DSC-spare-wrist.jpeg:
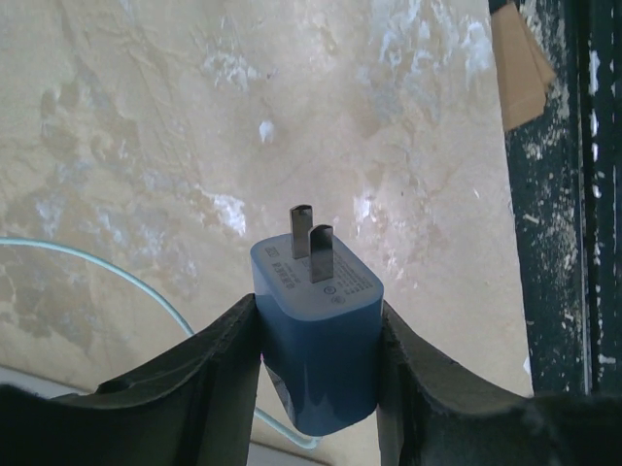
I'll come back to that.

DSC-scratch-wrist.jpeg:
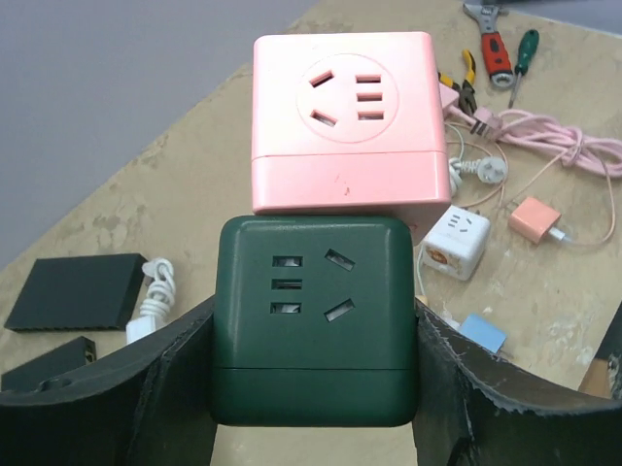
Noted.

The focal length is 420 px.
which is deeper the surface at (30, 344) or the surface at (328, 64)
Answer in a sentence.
The surface at (30, 344) sits farther back.
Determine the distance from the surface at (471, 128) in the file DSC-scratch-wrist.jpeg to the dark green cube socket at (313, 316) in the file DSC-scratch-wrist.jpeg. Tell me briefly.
About 50.5 cm.
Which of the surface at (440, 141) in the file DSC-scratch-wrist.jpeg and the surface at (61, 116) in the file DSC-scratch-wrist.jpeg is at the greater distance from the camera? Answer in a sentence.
I think the surface at (61, 116) in the file DSC-scratch-wrist.jpeg.
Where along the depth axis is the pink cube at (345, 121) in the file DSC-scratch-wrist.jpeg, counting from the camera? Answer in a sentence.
The pink cube at (345, 121) in the file DSC-scratch-wrist.jpeg sits about 12.4 cm away.
